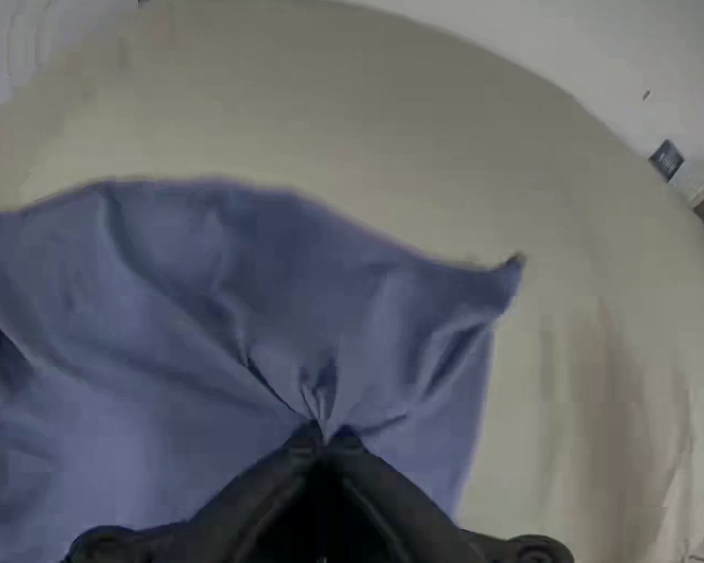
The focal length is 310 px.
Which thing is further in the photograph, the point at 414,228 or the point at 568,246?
the point at 568,246

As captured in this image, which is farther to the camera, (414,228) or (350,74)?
(350,74)

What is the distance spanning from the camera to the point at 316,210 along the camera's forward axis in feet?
0.728

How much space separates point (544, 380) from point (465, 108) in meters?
0.356

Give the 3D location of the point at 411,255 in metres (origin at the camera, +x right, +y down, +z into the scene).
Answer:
(0.043, -0.019, 0.225)

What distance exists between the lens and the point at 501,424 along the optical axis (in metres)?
0.195

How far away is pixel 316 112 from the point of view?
0.281 meters

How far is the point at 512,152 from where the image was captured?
352 mm

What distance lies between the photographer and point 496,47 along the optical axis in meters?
0.683

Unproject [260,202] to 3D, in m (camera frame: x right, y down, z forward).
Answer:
(-0.065, -0.058, 0.214)

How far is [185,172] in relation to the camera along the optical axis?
0.212 meters

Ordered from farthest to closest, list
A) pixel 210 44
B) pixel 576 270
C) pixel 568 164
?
pixel 568 164, pixel 210 44, pixel 576 270

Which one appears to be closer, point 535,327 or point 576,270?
point 535,327

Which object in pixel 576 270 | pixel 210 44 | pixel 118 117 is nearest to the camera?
pixel 118 117

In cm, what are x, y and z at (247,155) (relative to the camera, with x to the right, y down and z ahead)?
(-8.4, -10.5, 23.4)

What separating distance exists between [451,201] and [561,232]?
153 mm

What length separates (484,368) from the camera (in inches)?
8.27

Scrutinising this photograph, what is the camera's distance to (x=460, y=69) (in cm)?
47.5

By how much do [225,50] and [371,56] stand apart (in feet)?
0.687

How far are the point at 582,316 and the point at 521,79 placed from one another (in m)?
0.672

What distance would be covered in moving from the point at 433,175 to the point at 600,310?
0.230m

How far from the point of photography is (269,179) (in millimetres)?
226

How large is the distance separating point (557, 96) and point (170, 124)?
93.5cm
